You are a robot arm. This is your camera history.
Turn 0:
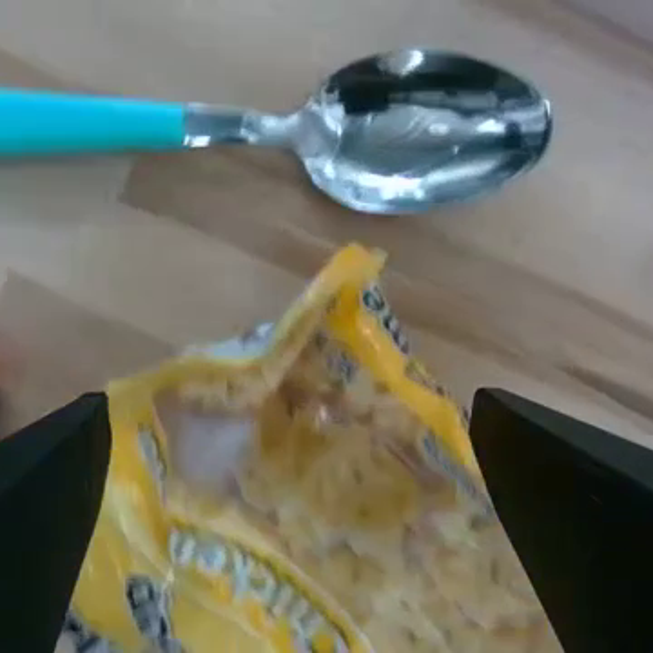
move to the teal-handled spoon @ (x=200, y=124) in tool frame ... 23 millimetres to the left, 50 millimetres up, 61 millimetres forward.
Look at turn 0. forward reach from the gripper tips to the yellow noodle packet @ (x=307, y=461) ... 10 millimetres.
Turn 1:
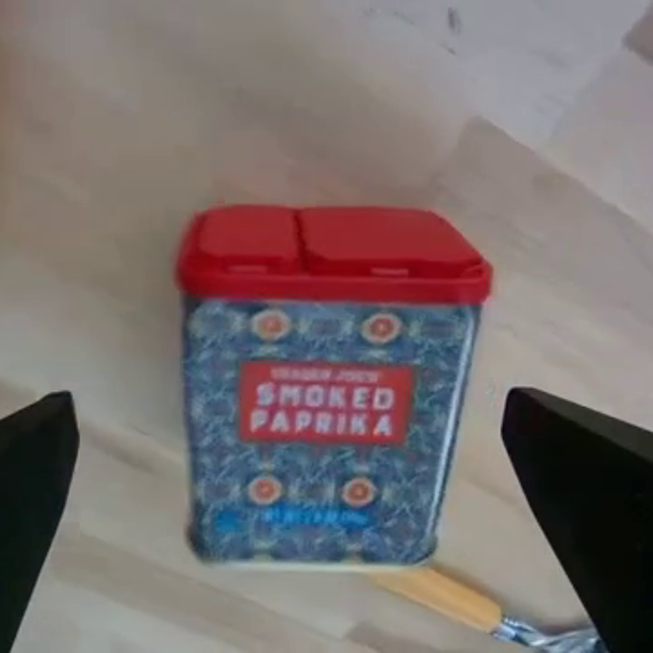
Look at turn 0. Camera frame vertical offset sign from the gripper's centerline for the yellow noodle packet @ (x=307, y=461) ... Down.
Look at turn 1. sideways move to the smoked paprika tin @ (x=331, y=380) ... 6 millimetres to the right.
